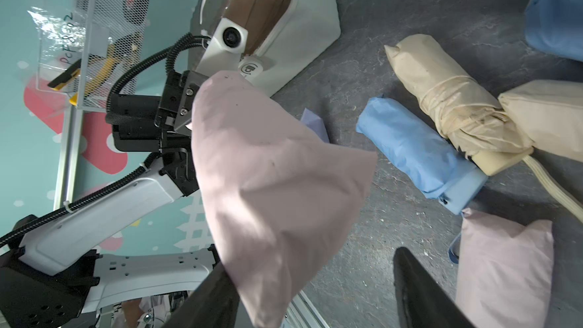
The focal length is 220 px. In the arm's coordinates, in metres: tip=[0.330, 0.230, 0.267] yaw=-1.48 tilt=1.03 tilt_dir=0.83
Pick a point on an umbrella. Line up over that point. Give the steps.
Umbrella: at (472, 121)
Where the gripper would land: (465, 230)
Error right in the image ≈ 0.023 m
Error up in the image ≈ 0.103 m
Image right, in the arm's axes = (cos(yaw), sin(yaw)) = (cos(-1.48), sin(-1.48)) = (0.091, -0.996)
Image up, in the arm's axes = (-sin(yaw), cos(yaw)) = (0.996, 0.091)
Move = error right × image right + error up × image up = 0.023 × (0.091, -0.996) + 0.103 × (0.996, 0.091) = (0.105, -0.014) m
Target = tip + move = (0.330, 0.230) + (0.105, -0.014) = (0.435, 0.216) m
Length of the move = √(0.105² + (-0.014)²) = 0.106 m
Lined up before moving (within 0.02 m)? 0.106 ≥ 0.02, so no
